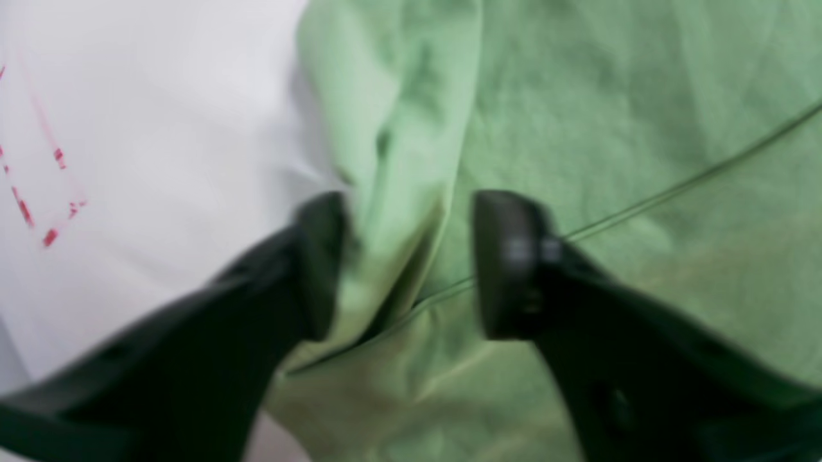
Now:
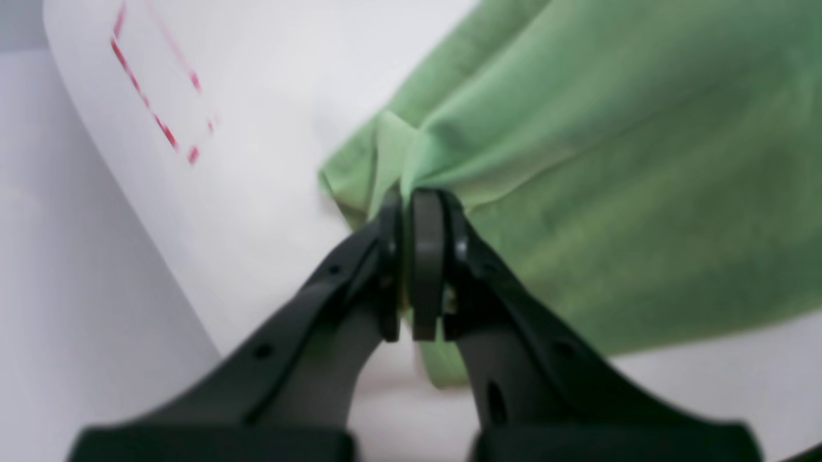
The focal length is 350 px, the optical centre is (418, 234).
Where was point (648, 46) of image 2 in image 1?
hidden
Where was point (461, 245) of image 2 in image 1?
on the gripper
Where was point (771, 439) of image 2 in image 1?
out of view
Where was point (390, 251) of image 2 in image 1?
on the gripper
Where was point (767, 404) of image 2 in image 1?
out of view
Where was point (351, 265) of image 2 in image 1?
on the gripper
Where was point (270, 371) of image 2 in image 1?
on the gripper
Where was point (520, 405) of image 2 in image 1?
on the gripper
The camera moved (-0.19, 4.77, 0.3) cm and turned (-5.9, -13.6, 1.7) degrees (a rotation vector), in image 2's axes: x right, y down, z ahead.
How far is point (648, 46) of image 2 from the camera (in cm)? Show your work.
In image 1: hidden, so can't triangulate
Depth ≈ 12.9 cm
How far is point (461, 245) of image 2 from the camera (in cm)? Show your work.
In image 1: it moves with the camera, so can't triangulate
Depth ≈ 9.3 cm
